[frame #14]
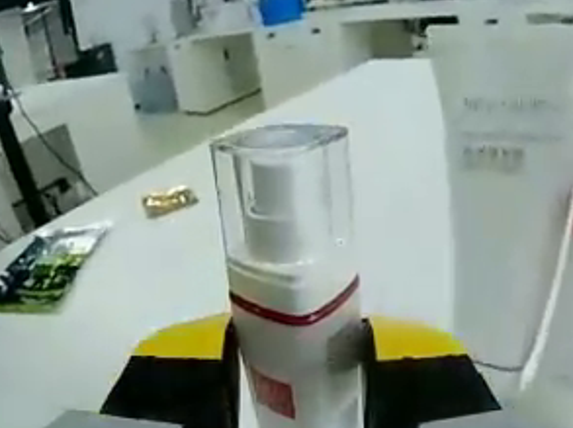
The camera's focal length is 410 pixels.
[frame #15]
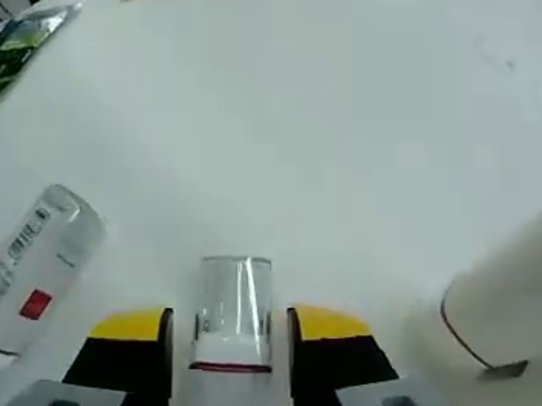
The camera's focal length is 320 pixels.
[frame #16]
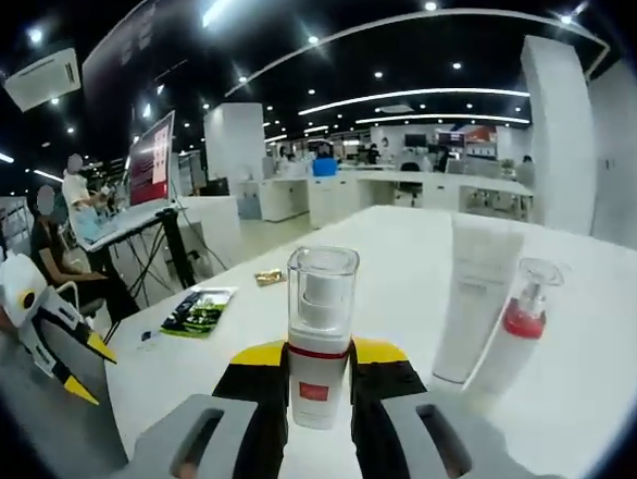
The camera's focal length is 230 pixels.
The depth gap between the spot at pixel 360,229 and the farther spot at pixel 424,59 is 1.89 m.
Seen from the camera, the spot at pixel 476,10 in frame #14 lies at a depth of 1.98 m.
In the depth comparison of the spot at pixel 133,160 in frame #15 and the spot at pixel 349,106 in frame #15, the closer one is the spot at pixel 133,160 in frame #15.
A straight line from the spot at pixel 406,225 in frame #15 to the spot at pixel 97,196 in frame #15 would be 0.16 m long.
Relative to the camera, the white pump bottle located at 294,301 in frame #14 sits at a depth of 0.09 m.
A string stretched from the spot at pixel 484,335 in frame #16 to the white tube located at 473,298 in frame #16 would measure 0.04 m.
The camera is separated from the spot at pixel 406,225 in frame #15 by 0.15 m.
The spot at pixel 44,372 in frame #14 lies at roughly 0.26 m from the camera.
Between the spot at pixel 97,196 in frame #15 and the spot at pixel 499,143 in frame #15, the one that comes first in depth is the spot at pixel 97,196 in frame #15.
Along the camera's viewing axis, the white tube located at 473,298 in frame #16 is 0.14 m out.
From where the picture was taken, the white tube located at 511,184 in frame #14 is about 0.13 m away.
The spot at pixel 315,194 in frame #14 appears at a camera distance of 0.09 m.
